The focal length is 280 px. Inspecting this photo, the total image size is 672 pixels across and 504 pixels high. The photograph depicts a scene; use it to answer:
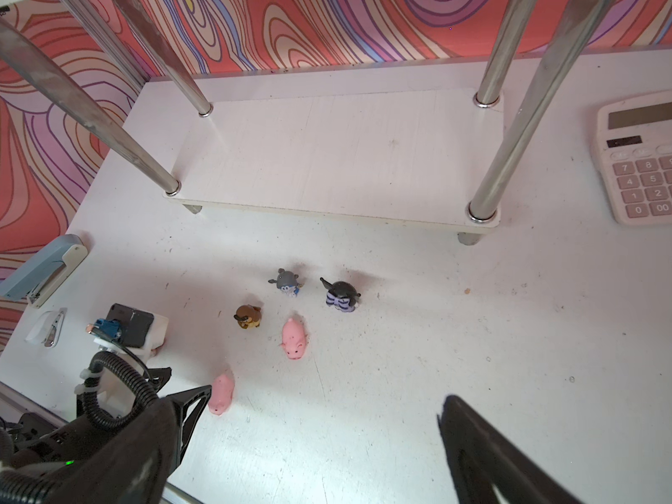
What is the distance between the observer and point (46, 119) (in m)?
0.551

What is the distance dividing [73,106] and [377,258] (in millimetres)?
423

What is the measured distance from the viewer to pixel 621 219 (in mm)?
382

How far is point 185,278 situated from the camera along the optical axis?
0.469m

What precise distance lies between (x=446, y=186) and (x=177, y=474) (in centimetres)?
50.4

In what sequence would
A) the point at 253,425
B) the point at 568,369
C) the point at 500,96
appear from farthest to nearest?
the point at 500,96 > the point at 253,425 > the point at 568,369

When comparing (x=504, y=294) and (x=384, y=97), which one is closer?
(x=504, y=294)

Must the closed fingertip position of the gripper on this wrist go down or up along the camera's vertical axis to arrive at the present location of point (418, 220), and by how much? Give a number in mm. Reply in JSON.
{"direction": "up", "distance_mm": 87}

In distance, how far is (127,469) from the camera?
0.065 meters

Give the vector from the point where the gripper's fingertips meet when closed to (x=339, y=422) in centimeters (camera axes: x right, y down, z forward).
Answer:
(1.3, 14.9, 26.1)

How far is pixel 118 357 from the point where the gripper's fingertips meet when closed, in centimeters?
25.5

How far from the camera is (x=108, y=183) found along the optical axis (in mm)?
595

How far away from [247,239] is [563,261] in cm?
44.5

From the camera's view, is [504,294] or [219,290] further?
[219,290]

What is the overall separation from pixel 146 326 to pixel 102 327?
3.9 centimetres

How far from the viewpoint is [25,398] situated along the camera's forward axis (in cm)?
44.0

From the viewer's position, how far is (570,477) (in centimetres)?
31.0

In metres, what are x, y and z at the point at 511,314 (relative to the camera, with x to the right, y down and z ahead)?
(0.210, 0.071, 0.371)

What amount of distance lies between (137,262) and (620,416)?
0.704 m

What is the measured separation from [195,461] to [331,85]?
0.646m

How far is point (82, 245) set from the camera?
0.513m

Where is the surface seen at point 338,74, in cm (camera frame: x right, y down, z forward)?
(0.1, -34.1, 58.6)

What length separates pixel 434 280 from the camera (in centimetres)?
40.0

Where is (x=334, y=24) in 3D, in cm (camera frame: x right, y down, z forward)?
(-0.7, -40.9, 54.5)

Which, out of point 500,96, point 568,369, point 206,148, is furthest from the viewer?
point 206,148

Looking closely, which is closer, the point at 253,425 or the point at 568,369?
the point at 568,369

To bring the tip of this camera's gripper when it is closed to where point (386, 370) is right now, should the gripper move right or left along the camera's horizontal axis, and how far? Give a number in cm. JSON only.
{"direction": "right", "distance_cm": 7.2}
